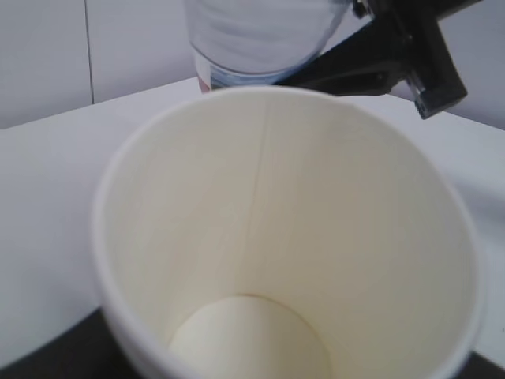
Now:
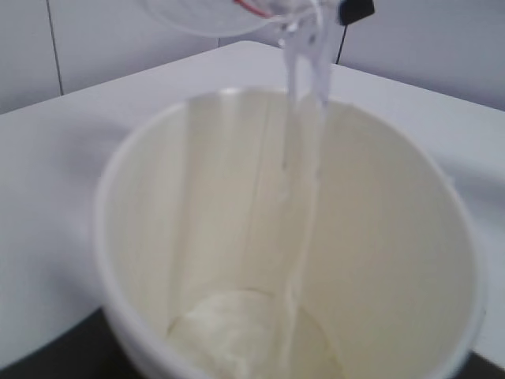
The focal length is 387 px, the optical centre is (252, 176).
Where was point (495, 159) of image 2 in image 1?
out of view
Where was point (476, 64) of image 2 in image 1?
[493, 88]
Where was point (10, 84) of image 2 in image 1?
[46, 92]
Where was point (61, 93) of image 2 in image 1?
[92, 102]
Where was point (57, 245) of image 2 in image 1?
[91, 244]
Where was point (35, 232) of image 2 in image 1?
[71, 231]
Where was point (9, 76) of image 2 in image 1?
[46, 84]
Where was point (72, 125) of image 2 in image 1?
[104, 133]
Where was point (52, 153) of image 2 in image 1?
[85, 158]
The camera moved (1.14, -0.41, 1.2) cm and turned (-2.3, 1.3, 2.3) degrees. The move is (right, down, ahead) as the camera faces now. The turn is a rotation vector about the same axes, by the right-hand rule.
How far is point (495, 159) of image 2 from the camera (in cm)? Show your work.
In image 1: out of view, so can't triangulate
Depth by eye ~ 42.3 cm
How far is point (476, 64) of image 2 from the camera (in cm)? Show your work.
In image 1: (493, 88)
Lens distortion: small
With the camera's turn undone = (493, 88) rotated by (2.3, -1.3, -2.3) degrees = (479, 63)
Shift in x = 479 - 476 = 3 px, too small to triangulate
Depth by eye ~ 57.7 cm
